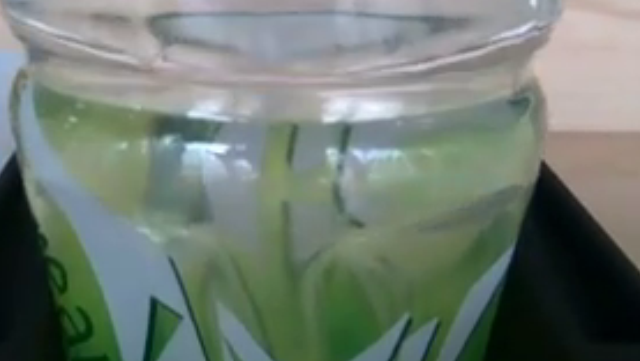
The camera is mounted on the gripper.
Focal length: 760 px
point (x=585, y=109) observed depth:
432 mm
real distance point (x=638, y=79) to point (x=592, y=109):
27 mm
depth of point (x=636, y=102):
431 mm
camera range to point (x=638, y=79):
424 mm
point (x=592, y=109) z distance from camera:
432 mm
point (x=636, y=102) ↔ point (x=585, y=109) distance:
26 mm
